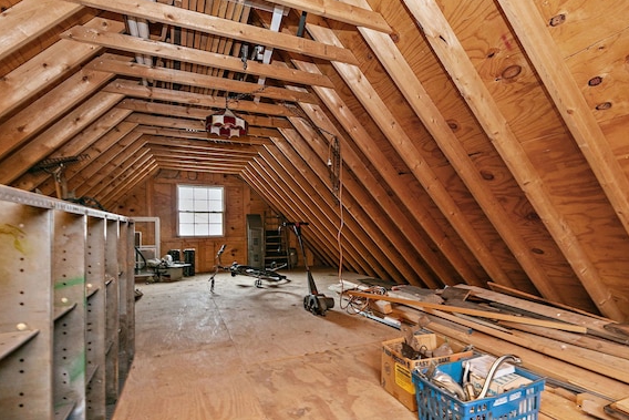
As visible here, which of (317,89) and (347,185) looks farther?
(347,185)

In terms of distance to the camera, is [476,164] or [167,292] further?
[167,292]

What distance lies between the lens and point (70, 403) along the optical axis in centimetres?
143

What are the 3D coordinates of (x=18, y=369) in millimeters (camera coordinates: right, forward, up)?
(-939, 1113, -508)

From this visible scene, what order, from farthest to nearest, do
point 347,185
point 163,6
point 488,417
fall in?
1. point 347,185
2. point 163,6
3. point 488,417

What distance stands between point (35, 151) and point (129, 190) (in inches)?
175

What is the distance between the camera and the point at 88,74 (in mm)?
2833

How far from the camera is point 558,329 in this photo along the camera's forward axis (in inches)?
99.8

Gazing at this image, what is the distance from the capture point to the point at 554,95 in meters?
1.62

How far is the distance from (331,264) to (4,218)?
25.4 feet

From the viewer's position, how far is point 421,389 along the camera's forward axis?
1.80 meters

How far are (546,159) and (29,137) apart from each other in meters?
3.83

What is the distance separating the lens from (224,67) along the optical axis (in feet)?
8.72

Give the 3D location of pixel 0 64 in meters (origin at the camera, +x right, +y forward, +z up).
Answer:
(-1.93, 2.17, 0.90)

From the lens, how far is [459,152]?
2.44 meters

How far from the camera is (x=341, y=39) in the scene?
2.55m

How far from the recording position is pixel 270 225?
911 cm

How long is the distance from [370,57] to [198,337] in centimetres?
299

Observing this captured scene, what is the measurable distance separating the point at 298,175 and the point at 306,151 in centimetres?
91

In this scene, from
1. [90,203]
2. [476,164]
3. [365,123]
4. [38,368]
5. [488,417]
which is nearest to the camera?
[38,368]

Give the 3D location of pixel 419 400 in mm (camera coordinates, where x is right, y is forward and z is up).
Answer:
(584, 1831, -1057)

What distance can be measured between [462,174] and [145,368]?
2.86 meters

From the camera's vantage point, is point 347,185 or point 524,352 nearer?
point 524,352
